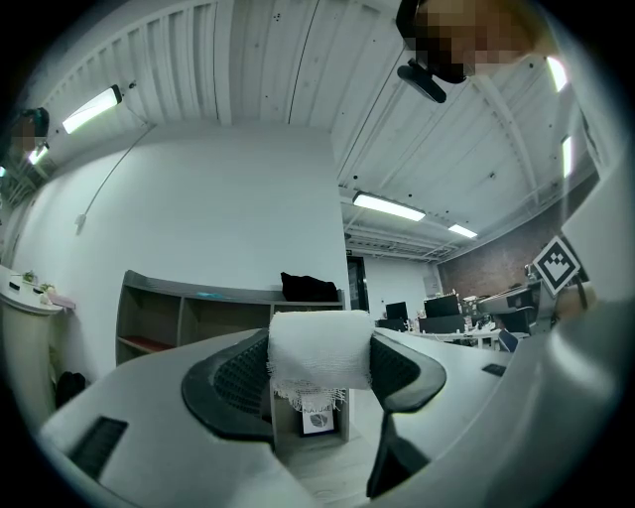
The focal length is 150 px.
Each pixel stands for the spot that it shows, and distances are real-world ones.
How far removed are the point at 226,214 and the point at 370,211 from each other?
2321 mm

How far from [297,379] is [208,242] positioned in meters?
0.707

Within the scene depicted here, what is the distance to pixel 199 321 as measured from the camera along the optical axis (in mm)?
467

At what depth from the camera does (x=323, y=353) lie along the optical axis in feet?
0.295

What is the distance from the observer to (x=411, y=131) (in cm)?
115.9

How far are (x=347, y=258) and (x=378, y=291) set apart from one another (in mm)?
1157

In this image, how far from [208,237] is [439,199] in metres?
3.124

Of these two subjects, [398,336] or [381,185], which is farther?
[381,185]

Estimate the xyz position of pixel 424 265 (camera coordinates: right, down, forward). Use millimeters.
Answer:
(3531, 394, 4243)

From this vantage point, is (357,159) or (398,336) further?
(357,159)

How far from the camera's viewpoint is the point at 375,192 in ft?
6.782

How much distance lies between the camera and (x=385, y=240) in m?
3.393

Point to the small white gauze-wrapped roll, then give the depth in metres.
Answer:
(319, 350), 0.091 metres

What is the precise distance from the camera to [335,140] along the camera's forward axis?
4.463 feet

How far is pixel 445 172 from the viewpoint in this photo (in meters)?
1.544

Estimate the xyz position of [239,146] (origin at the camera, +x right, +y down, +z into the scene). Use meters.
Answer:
(-0.556, -0.782, 0.878)

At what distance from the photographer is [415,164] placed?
1531 mm

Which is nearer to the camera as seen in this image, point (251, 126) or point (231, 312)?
point (231, 312)
